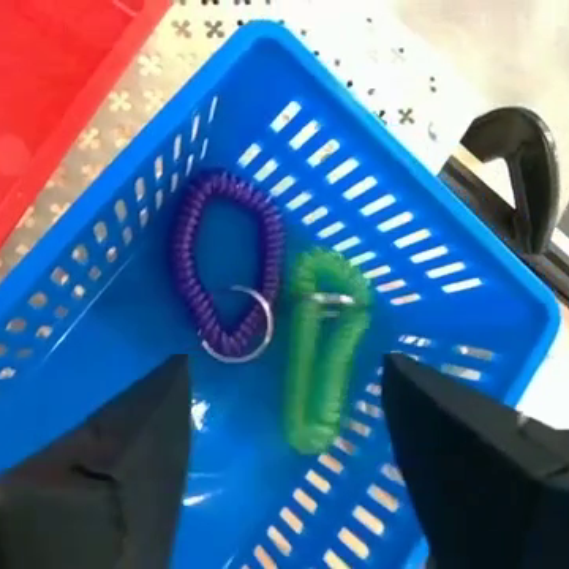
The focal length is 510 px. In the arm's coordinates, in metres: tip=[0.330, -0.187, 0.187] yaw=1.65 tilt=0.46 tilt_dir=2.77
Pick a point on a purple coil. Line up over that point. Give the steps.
Purple coil: at (215, 184)
Going straight down, the gripper lands at: (248, 349)
Offset right in the picture ≈ -0.011 m
Offset up in the picture ≈ 0.051 m
Picture right, in the arm's axes = (cos(yaw), sin(yaw)) = (cos(1.65), sin(1.65)) = (-0.079, 0.997)
Picture up, in the arm's axes = (-sin(yaw), cos(yaw)) = (-0.997, -0.079)
Move = offset right × picture right + offset up × picture up = -0.011 × (-0.079, 0.997) + 0.051 × (-0.997, -0.079) = (-0.050, -0.015) m
Target = tip + move = (0.330, -0.187) + (-0.050, -0.015) = (0.280, -0.202) m
Distance to move = √((-0.050)² + (-0.015)²) = 0.052 m
Lined up before moving (within 0.02 m)? 0.052 ≥ 0.02, so no
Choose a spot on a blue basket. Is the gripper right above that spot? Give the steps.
Blue basket: at (78, 324)
Going straight down, the gripper lands at: (248, 349)
Offset right in the picture ≈ -0.051 m
Offset up in the picture ≈ 0.008 m
Picture right, in the arm's axes = (cos(yaw), sin(yaw)) = (cos(1.65), sin(1.65)) = (-0.079, 0.997)
Picture up, in the arm's axes = (-sin(yaw), cos(yaw)) = (-0.997, -0.079)
Move = offset right × picture right + offset up × picture up = -0.051 × (-0.079, 0.997) + 0.008 × (-0.997, -0.079) = (-0.004, -0.051) m
Target = tip + move = (0.330, -0.187) + (-0.004, -0.051) = (0.326, -0.238) m
Distance to move = √((-0.004)² + (-0.051)²) = 0.051 m
Lined up (within 0.02 m)? 0.051 ≥ 0.02, so no
